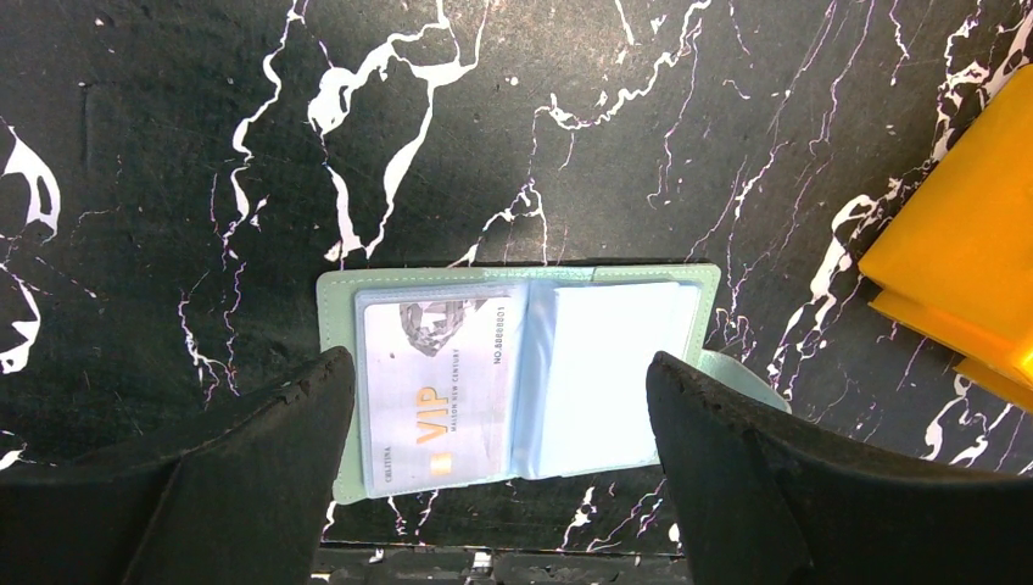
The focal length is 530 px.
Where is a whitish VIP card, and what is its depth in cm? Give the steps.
Pixel: (442, 344)
Edges: (366, 397), (512, 394)
Apparent size = sqrt((512 - 366)**2 + (397 - 394)**2) = 146 px
Real size ~ 5.7 cm
Distance from the camera = focal length * real size / apparent size = 530 * 5.7 / 146 = 20.7 cm
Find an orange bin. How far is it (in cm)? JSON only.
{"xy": [948, 261], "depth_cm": 20.4}
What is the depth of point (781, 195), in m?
0.215
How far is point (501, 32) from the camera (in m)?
0.164
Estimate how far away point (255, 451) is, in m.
0.090
